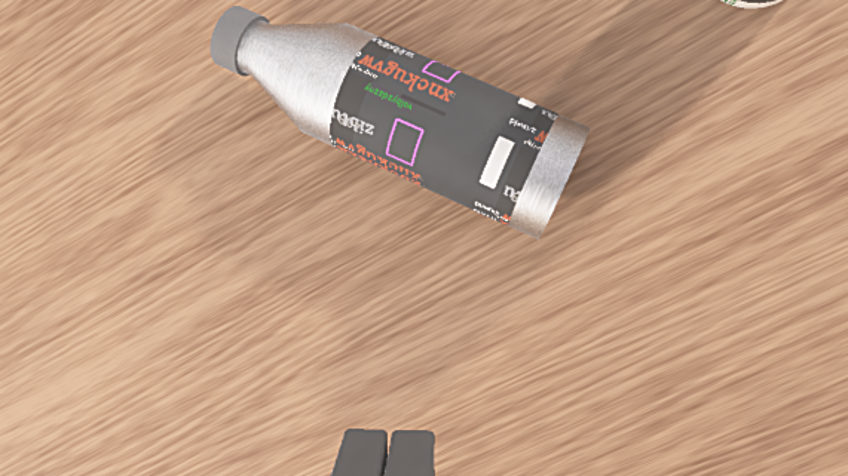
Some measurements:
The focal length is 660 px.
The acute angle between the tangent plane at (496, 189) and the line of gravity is 63 deg.
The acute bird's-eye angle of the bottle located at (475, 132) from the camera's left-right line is 23 deg.
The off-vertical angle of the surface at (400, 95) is 74 deg.
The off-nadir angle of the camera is 15 deg.
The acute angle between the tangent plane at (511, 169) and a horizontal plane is 4 deg.
